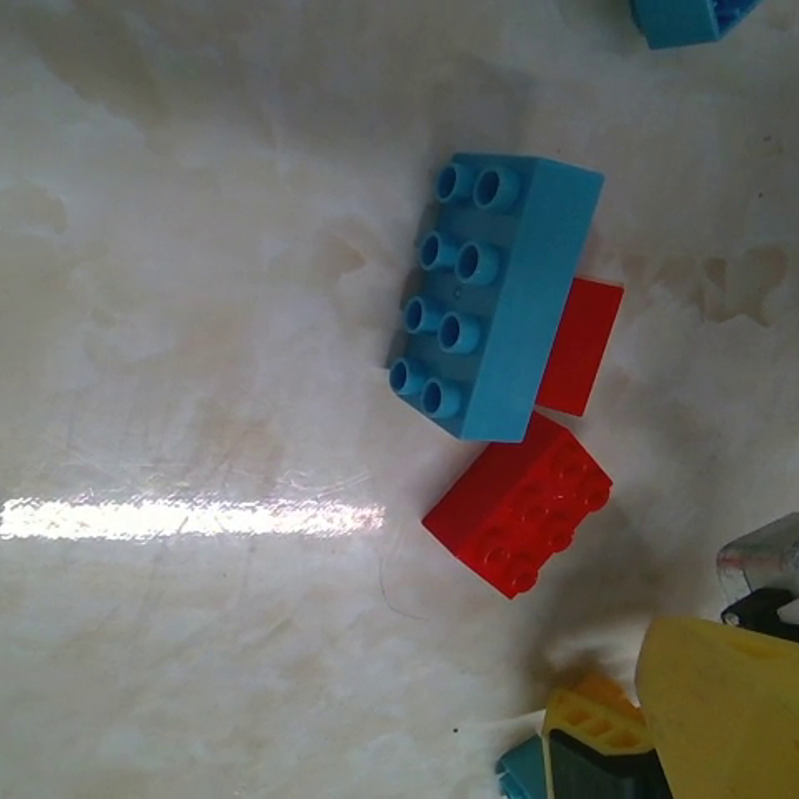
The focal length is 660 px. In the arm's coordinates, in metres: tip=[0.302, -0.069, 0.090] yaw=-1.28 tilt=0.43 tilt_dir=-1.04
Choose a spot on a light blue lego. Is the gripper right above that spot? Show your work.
Light blue lego: at (498, 257)
Where the gripper would land: (184, 442)
Error right in the picture: about 0.064 m
Error up in the picture: about 0.046 m
Picture right, in the arm's axes = (cos(yaw), sin(yaw)) = (cos(-1.28), sin(-1.28)) = (0.287, -0.958)
Picture up, in the arm's axes = (-sin(yaw), cos(yaw)) = (0.958, 0.287)
Move = error right * picture right + error up * picture up = 0.064 * (0.287, -0.958) + 0.046 * (0.958, 0.287) = (0.062, -0.048) m
New position = tip + move = (0.302, -0.069) + (0.062, -0.048) = (0.364, -0.117) m
Length of the move = sqrt(0.062^2 + (-0.048)^2) = 0.078 m
Lined up (within 0.02 m)? 0.078 >= 0.02, so no
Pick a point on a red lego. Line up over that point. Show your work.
Red lego: at (513, 508)
Where the gripper would land: (184, 442)
Error right in the picture: about 0.087 m
Error up in the picture: about -0.027 m
Picture right, in the arm's axes = (cos(yaw), sin(yaw)) = (cos(-1.28), sin(-1.28)) = (0.287, -0.958)
Picture up, in the arm's axes = (-sin(yaw), cos(yaw)) = (0.958, 0.287)
Move = error right * picture right + error up * picture up = 0.087 * (0.287, -0.958) + (-0.027) * (0.958, 0.287) = (-0.001, -0.091) m
New position = tip + move = (0.302, -0.069) + (-0.001, -0.091) = (0.301, -0.160) m
Length of the move = sqrt((-0.001)^2 + (-0.091)^2) = 0.091 m
Already lined up (within 0.02 m)? 0.091 >= 0.02, so no
